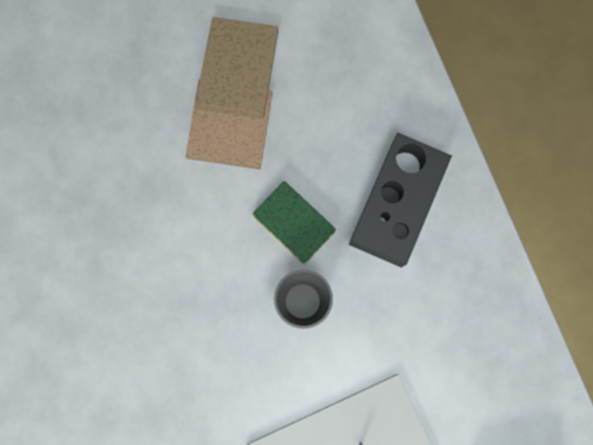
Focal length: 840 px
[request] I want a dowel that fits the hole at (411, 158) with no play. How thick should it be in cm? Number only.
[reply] 3.5
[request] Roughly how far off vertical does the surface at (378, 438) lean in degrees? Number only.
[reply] 90
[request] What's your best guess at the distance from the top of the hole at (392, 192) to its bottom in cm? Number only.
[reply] 4.7
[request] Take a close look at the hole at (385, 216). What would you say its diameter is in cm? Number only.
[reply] 1.2
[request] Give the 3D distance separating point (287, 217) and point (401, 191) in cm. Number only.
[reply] 14.0
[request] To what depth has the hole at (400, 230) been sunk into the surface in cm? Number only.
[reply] 1.6
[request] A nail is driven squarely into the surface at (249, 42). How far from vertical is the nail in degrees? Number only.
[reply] 10
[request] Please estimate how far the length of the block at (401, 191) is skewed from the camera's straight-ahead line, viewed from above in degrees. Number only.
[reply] 21
